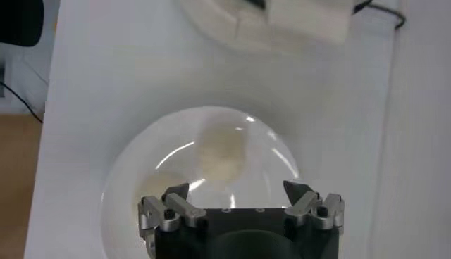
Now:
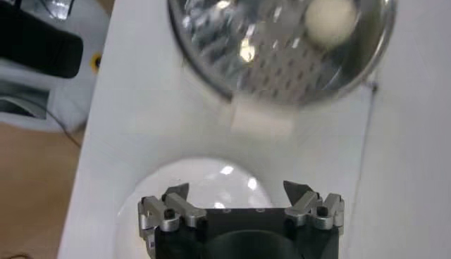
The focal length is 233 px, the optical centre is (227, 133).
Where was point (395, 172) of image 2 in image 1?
[428, 109]
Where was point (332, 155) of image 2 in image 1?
[353, 99]
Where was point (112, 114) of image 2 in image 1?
[85, 52]
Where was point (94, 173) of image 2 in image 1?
[68, 131]
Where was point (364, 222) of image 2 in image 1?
[392, 172]
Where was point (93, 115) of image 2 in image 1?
[58, 54]
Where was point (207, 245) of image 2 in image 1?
on the gripper
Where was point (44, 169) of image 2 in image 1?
[12, 160]
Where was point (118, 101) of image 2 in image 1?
[91, 35]
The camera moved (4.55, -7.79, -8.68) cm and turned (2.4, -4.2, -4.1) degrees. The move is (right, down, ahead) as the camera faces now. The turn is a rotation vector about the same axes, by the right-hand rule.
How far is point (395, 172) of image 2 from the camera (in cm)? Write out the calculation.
In image 1: (428, 109)
Lens distortion: small
With the camera's turn undone = (428, 109) rotated by (-2.4, 4.2, 4.1) degrees = (460, 134)
Parallax in x = 460 - 395 = 65 px
Pixels from centre = 460 - 227 = 233 px
Depth = (focal length · move right - pixels from centre · move ahead) / parallax = (233 · 4.55 - 233 · (-8.68)) / 65 = (1060.15 - (-2022.44)) / 65 = 3082.59 / 65 = 47.4 cm
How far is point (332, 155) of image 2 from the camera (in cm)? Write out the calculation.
In image 1: (353, 99)
Lens distortion: small
With the camera's turn undone = (353, 99) rotated by (-2.4, 4.2, 4.1) degrees = (377, 118)
Parallax in x = 377 - 332 = 45 px
Pixels from centre = 377 - 227 = 150 px
Depth = (focal length · move right - pixels from centre · move ahead) / parallax = (233 · 4.55 - 150 · (-8.68)) / 45 = (1060.15 - (-1302)) / 45 = 2362.15 / 45 = 52.5 cm
